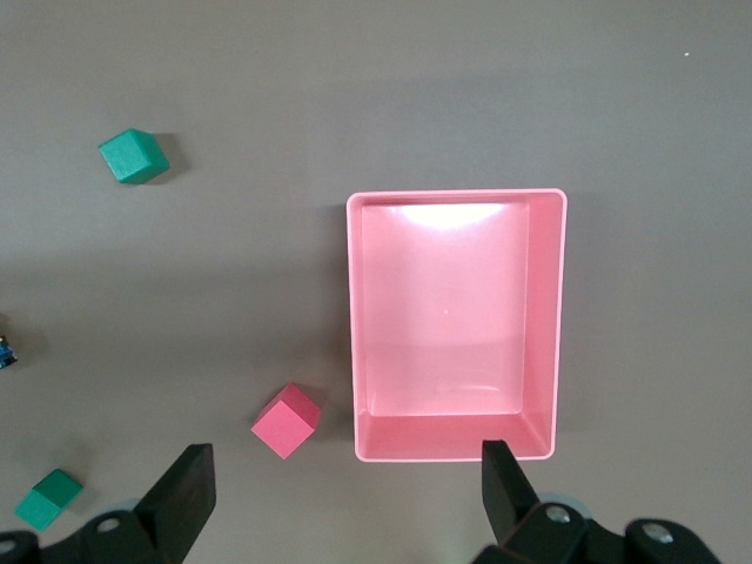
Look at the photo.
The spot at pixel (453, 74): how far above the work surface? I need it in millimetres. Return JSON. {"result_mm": 0}
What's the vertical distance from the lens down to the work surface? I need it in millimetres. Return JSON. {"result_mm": 601}
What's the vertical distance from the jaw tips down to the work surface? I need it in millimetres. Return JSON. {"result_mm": 451}
